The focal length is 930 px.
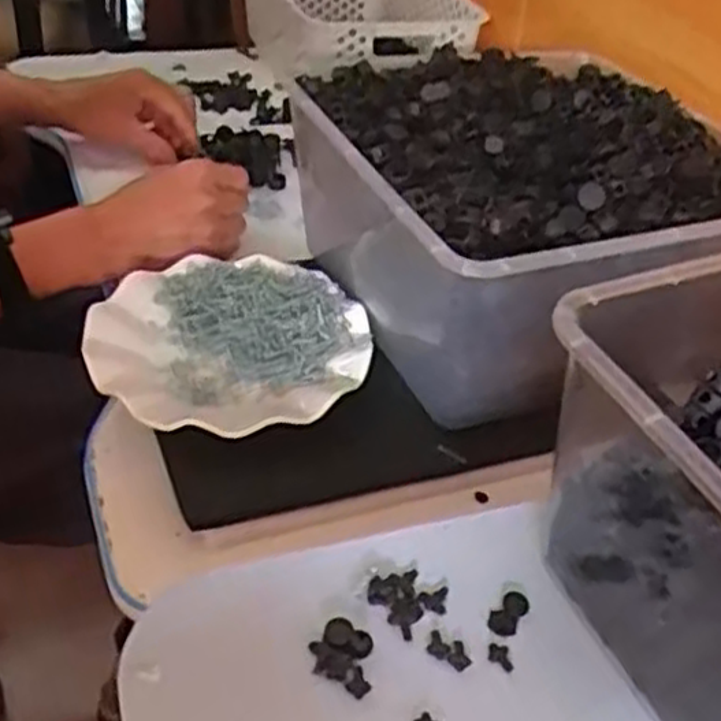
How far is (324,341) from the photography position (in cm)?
63.1

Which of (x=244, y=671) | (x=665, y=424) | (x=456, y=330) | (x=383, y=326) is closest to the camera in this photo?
(x=665, y=424)

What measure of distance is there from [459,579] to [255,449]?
0.16 meters

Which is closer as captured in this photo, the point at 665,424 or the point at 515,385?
the point at 665,424

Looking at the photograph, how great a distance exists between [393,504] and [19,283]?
329mm

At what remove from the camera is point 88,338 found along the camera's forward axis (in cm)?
60.1

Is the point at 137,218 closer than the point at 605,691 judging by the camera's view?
No

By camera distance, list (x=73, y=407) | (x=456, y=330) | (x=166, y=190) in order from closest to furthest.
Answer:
(x=456, y=330)
(x=166, y=190)
(x=73, y=407)

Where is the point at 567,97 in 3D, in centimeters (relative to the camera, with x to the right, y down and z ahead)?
(15.5, -19.7, 69.1)

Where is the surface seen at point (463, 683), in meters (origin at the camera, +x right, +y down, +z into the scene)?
(0.044, 0.137, 0.399)

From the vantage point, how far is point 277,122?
0.97 meters

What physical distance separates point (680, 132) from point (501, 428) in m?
0.24

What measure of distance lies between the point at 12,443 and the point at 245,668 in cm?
46.1

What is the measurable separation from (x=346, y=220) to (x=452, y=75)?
0.14 m

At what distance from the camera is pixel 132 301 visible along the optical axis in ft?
2.10

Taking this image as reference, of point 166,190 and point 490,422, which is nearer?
point 490,422

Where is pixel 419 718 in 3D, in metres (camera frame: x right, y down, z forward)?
(0.024, 0.147, 0.385)

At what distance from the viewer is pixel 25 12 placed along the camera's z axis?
1.50m

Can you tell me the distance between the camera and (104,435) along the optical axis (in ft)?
1.96

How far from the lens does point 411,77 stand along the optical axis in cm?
70.7

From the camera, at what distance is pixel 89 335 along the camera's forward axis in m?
0.60

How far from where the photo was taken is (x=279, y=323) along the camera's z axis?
0.64 m

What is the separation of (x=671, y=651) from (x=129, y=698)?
21.9cm
